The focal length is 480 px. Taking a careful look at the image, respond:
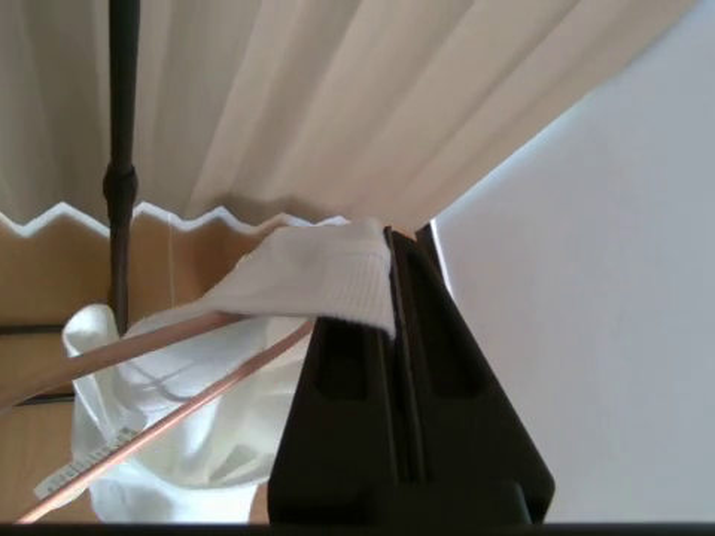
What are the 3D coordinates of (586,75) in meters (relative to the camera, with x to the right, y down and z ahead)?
(0.519, -0.437, 1.111)

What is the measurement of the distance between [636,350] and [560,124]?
0.579m

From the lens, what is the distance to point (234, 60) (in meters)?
0.895

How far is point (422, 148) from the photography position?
1274 millimetres

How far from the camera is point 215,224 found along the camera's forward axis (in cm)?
148.5

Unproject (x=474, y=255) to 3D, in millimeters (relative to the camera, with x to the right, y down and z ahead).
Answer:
(364, -38, 1525)

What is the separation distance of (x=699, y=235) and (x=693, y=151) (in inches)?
6.71

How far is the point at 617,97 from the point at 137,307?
4.237 ft

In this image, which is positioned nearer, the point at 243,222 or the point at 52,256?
the point at 52,256

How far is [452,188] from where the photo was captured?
150.9 centimetres

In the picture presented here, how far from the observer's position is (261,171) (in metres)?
1.267

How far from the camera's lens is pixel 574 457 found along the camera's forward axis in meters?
1.222

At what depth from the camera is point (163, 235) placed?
55.01 inches

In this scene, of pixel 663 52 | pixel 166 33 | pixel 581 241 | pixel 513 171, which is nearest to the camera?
pixel 166 33

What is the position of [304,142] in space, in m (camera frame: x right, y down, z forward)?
(-0.126, -0.300, 1.161)

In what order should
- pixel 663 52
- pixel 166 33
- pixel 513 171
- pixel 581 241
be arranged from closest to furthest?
1. pixel 166 33
2. pixel 663 52
3. pixel 581 241
4. pixel 513 171

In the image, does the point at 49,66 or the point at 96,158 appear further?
the point at 96,158

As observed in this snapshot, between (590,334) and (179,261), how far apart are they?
1.112m

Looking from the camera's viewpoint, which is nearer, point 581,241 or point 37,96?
point 37,96

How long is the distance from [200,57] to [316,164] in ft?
1.412

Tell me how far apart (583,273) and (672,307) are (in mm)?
215

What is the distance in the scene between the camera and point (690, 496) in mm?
992

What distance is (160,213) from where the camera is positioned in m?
1.401
